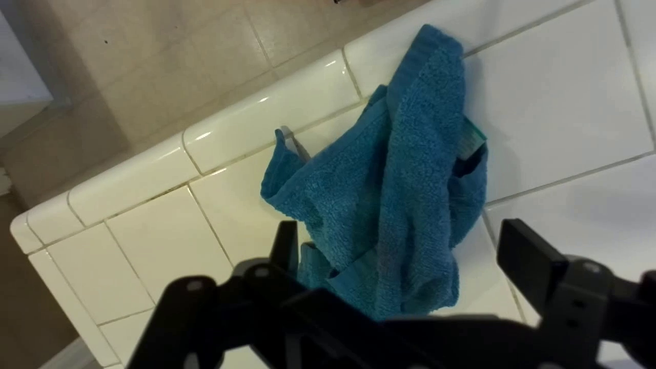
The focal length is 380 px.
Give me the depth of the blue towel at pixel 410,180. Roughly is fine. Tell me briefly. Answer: That's 238 millimeters.
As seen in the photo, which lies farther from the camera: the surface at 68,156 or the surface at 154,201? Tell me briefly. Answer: Farther: the surface at 68,156
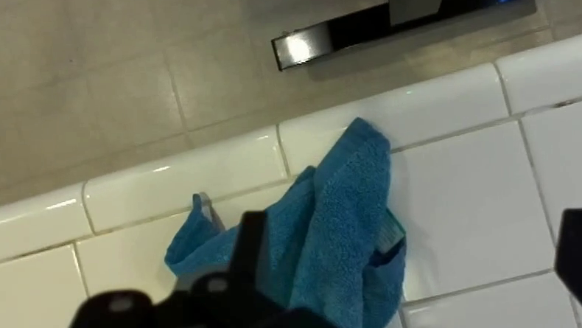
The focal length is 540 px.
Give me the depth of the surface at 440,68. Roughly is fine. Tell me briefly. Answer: That's 1294 millimeters.
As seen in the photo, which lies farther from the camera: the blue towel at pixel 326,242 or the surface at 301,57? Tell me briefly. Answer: Farther: the surface at 301,57
